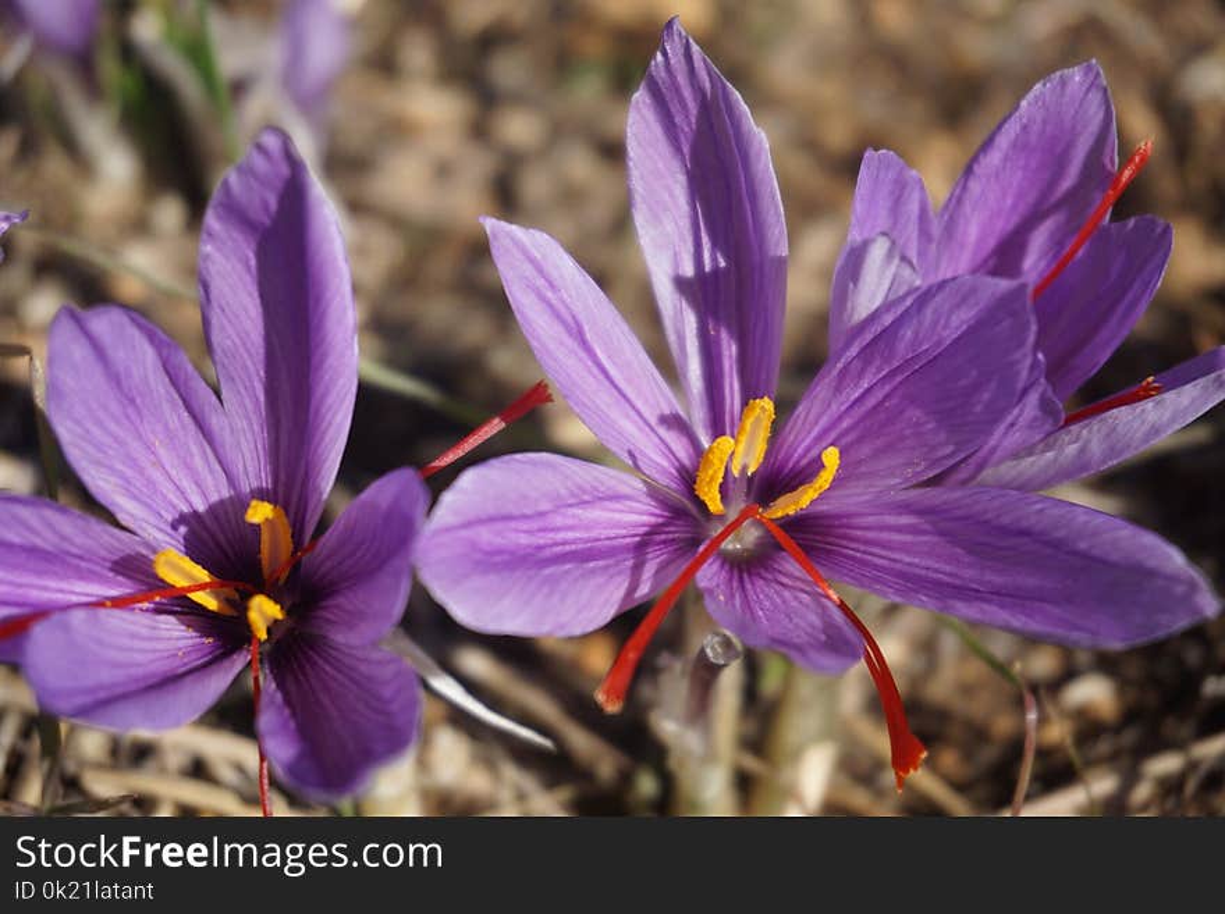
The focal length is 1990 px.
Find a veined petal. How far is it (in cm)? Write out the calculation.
Location: (710, 233)
Edge pixels: (677, 20), (735, 425)
Apparent span = sqrt((735 - 677)^2 + (425 - 20)^2) = 409 px
Real span: about 3.4 cm
Depth = focal length * real span / apparent span = 1990 * 3.4 / 409 = 16.5 cm
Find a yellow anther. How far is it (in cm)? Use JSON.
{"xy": [191, 576], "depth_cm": 15.7}
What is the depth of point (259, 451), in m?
0.163
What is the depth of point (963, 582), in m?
0.154
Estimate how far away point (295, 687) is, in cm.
15.4
